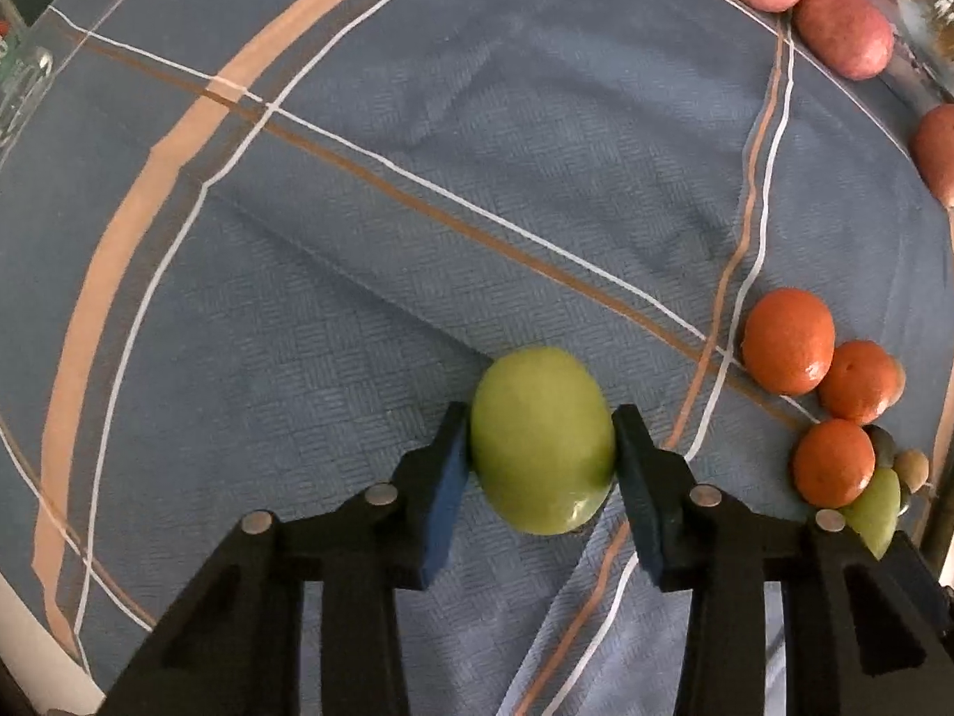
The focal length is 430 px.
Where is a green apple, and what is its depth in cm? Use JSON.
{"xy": [540, 425], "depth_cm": 9.6}
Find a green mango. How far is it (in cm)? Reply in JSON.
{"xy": [872, 516], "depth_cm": 11.2}
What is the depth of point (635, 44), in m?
0.167
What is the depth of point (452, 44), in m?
0.148
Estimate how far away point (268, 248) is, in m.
0.118
